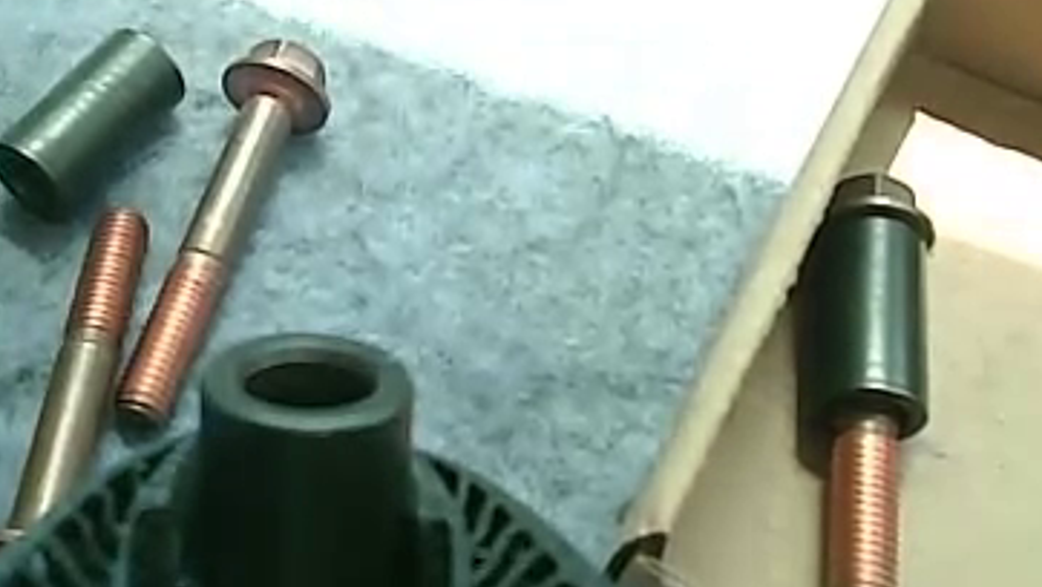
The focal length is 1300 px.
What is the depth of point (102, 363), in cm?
20.7
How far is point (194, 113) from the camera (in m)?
0.245
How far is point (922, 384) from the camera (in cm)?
20.4
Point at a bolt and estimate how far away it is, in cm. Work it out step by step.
Location: (274, 84)
Endpoints: (168, 418), (293, 44)
Size in the image = √((293 - 168)² + (418 - 44)²) = 394 px
Actual size ≈ 7.1 cm
Depth = focal length · actual size / size in the image = 1300 · 7.1 / 394 = 23.4 cm
